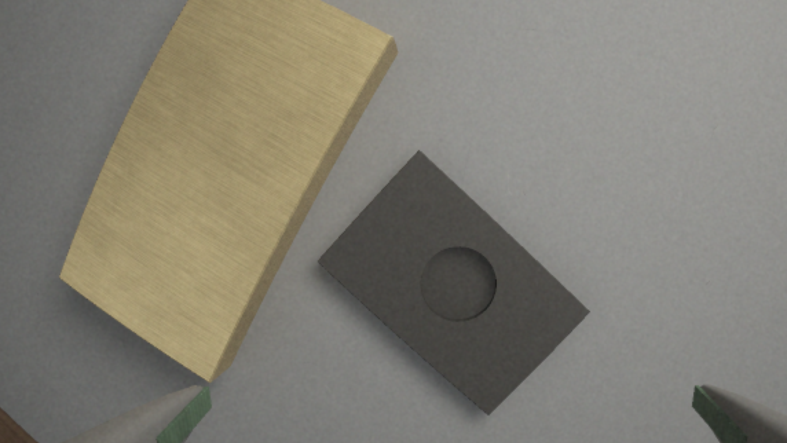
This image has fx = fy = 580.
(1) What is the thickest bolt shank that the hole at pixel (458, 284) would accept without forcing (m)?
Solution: approx. 0.04 m
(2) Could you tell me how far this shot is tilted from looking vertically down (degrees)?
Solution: approx. 6 deg
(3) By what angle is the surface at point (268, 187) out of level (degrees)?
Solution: approx. 0 deg
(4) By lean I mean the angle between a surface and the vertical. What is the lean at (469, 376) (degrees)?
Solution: approx. 90 deg
